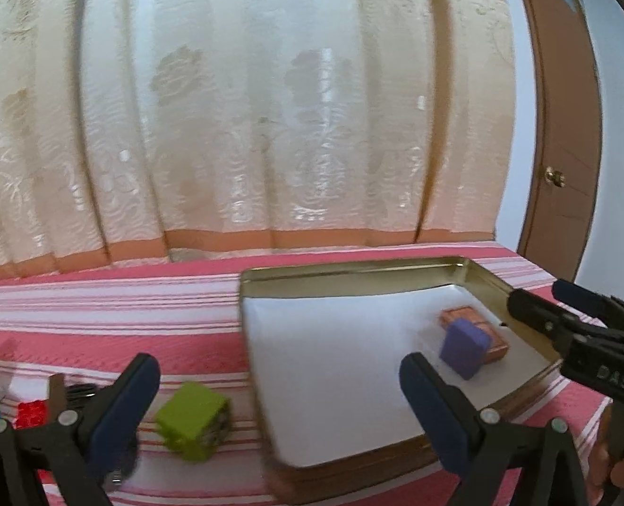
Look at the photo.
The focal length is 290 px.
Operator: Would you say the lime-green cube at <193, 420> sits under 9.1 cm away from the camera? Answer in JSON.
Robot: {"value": false}
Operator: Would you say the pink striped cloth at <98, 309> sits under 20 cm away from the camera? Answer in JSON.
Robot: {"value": false}
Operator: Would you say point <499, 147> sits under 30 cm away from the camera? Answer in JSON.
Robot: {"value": false}
